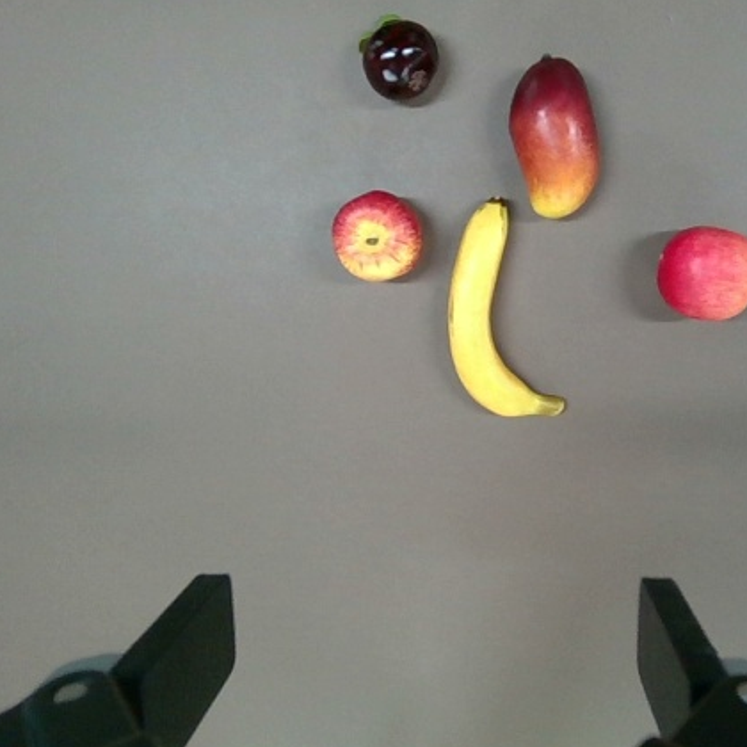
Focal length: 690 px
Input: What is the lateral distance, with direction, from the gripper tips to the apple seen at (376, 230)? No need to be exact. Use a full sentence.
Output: For the fingers to line up with the apple seen at (376, 230), the hand should shift 7cm left.
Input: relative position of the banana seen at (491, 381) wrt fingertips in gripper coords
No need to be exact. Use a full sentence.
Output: In the end effector's own frame, reaching the banana seen at (491, 381) takes a move of 2cm right, 0cm up and 42cm forward.
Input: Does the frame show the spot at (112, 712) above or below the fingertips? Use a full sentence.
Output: In the frame, the spot at (112, 712) is below the fingertips.
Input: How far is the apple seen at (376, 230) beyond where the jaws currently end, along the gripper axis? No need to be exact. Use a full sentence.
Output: To be level with the apple seen at (376, 230), the gripper must still advance 39cm.
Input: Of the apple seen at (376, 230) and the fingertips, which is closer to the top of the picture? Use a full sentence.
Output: The apple seen at (376, 230) is nearer the top of the picture than the fingertips.
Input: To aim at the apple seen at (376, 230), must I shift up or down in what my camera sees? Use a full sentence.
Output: The gripper, to aim squarely at the apple seen at (376, 230), must move in the image up.
